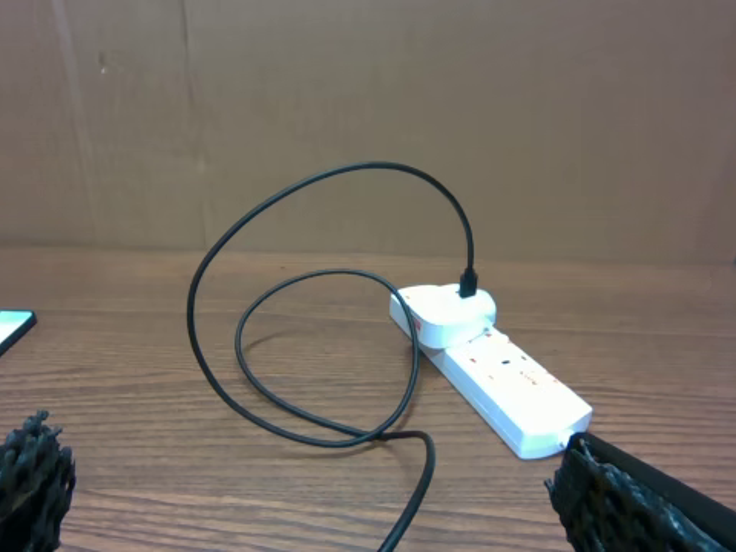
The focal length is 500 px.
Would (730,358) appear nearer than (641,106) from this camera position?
Yes

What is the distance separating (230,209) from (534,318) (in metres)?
0.37

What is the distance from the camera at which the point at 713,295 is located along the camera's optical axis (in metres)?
0.57

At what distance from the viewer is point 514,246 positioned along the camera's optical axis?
641 mm

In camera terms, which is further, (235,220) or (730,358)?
(235,220)

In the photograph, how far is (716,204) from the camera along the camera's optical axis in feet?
2.04

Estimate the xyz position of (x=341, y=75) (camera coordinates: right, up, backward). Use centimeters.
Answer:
(-3.0, 22.0, -54.5)

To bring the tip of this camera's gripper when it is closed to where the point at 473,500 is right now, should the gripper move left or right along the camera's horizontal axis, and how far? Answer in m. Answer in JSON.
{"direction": "right", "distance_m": 0.072}

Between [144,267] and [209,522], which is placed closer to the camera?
[209,522]

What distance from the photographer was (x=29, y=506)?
0.246 ft

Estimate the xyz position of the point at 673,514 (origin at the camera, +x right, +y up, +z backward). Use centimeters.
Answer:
(4.1, -3.2, -7.1)

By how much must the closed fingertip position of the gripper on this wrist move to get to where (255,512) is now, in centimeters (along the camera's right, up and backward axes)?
(-5.7, -10.5, -19.3)

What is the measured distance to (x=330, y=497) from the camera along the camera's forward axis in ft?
0.98

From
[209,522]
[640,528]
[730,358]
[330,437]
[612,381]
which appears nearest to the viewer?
[640,528]

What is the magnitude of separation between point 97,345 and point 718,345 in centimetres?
56.4

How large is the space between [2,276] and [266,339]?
13.58 inches

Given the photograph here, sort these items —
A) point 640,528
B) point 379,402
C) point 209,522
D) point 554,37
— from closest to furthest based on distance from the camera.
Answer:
1. point 640,528
2. point 209,522
3. point 379,402
4. point 554,37

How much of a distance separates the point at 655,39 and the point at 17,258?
2.515 ft

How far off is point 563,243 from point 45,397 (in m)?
0.58

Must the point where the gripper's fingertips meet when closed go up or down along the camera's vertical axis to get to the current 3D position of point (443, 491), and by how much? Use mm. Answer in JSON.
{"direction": "down", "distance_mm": 98}

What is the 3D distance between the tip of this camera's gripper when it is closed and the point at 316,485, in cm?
23.5

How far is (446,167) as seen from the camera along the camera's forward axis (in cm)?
59.4

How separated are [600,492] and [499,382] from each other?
293 millimetres

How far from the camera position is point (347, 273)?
528 mm

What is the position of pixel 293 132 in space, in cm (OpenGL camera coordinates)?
(-8.7, 16.6, -57.0)

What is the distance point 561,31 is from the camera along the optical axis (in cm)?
53.2

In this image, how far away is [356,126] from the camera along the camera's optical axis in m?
0.57
